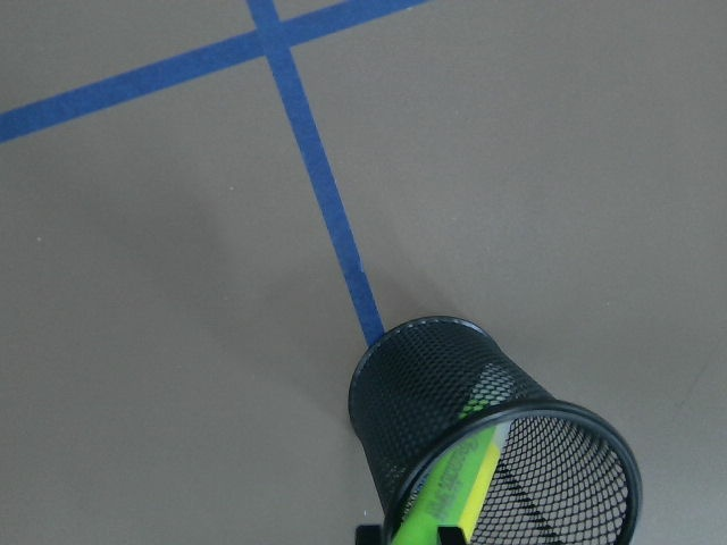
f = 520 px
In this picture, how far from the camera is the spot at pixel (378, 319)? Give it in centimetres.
Roughly 24.8 cm from the viewpoint.
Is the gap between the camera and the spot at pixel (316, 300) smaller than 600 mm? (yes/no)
Yes
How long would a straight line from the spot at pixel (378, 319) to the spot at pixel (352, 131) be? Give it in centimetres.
Estimated: 8.7 cm.
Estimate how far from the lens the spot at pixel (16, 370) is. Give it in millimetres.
225 mm.
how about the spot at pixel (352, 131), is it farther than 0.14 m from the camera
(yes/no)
Yes
